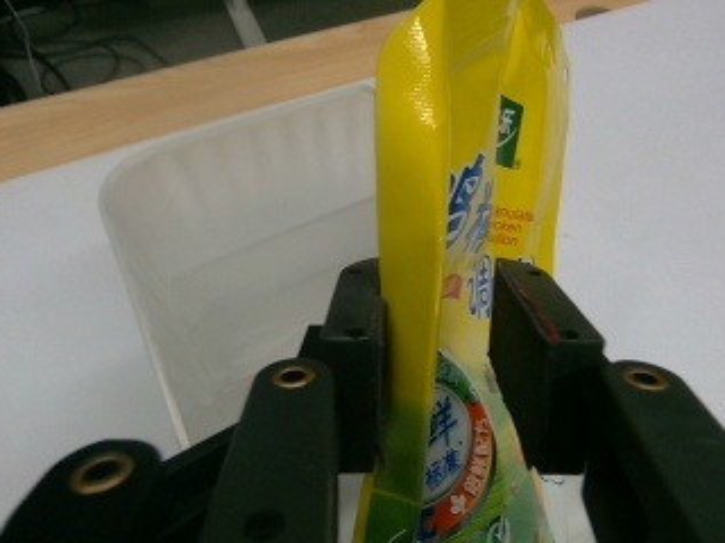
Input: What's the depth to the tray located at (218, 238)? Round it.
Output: 24 cm
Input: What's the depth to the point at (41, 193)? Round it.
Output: 31 cm
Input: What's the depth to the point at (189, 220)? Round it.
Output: 22 cm
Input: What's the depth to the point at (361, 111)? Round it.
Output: 23 cm
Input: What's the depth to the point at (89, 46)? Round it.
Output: 143 cm
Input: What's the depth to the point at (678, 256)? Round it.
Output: 28 cm
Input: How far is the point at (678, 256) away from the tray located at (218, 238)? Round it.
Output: 26 cm
